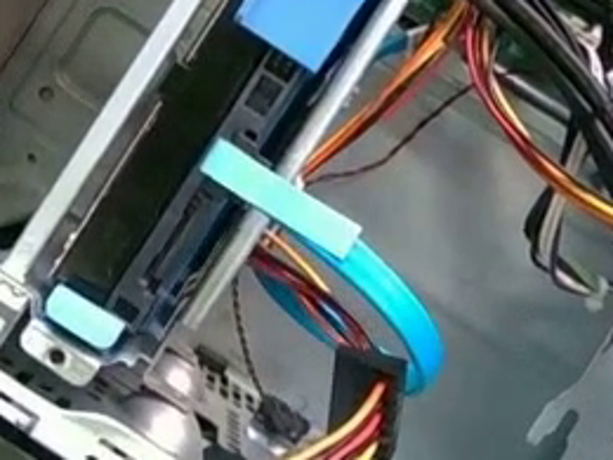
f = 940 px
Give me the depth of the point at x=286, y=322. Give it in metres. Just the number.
0.358

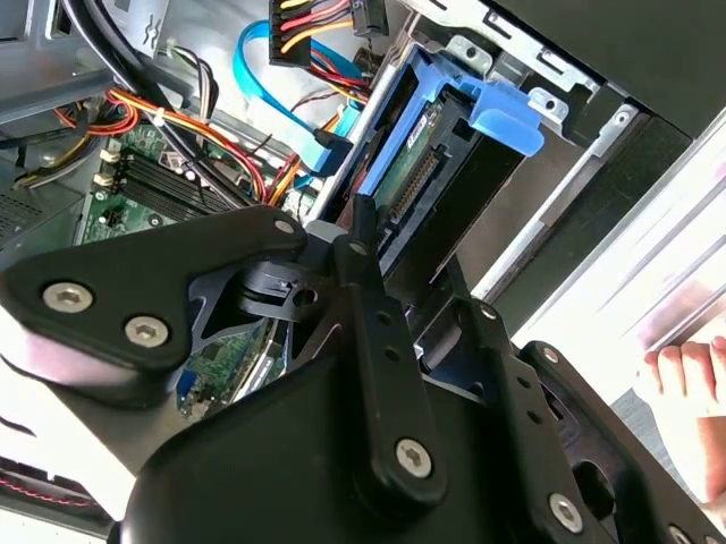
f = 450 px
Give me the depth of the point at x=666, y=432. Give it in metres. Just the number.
0.494

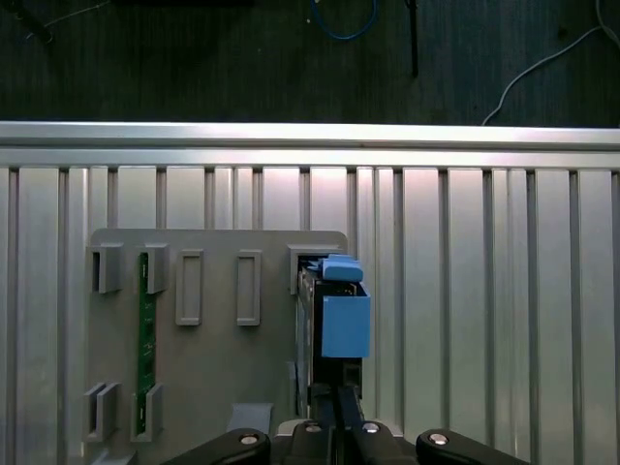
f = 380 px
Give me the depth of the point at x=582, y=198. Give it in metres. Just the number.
0.337

